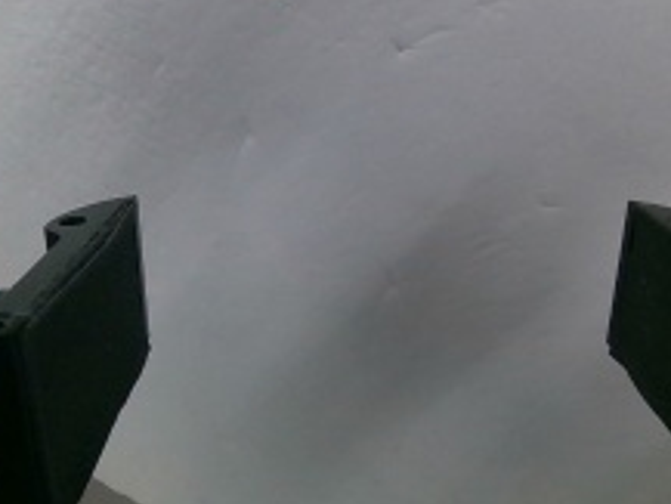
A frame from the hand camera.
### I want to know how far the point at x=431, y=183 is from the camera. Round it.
5 inches

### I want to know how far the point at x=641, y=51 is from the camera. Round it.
5 inches

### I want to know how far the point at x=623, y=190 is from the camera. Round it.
5 inches

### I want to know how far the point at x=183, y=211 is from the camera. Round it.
6 inches

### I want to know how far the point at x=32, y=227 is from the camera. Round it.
6 inches

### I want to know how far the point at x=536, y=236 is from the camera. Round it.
5 inches

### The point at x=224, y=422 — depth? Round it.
6 inches

